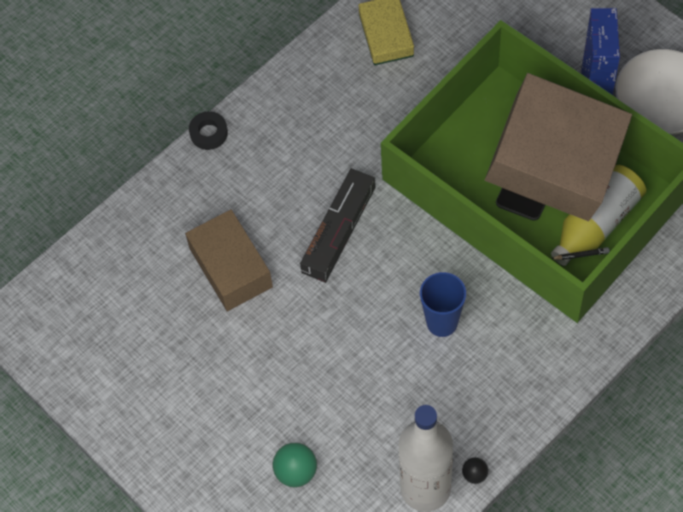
Query: What's the range from the camera to the ball @ (x=475, y=470)? Use a full sentence.
Result: From where the picture was taken, the ball @ (x=475, y=470) is about 2.45 m away.
Query: I need to know which is nearer the camera, the bottle @ (x=425, y=462) or the bowl @ (x=655, y=88). Use a full sentence.
Result: The bottle @ (x=425, y=462) and the bowl @ (x=655, y=88) differ in depth, and the closer of them is the bottle.
Query: How far apart, point to point, are the cup @ (x=442, y=302) and the ball @ (x=475, y=470)? Use a full sentence.
Result: As the crow flies, the cup @ (x=442, y=302) to the ball @ (x=475, y=470) is 0.28 m.
Query: distance from camera to point (x=382, y=281)? Use a full sentence.
Result: The z-distance from the camera to point (x=382, y=281) is 2.63 m.
